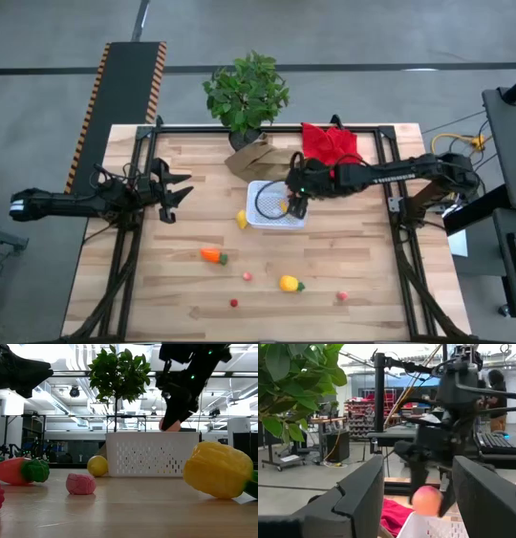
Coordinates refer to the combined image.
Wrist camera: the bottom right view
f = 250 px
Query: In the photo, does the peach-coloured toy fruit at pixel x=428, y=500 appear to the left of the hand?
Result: no
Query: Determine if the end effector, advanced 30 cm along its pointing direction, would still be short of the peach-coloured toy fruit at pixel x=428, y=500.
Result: no
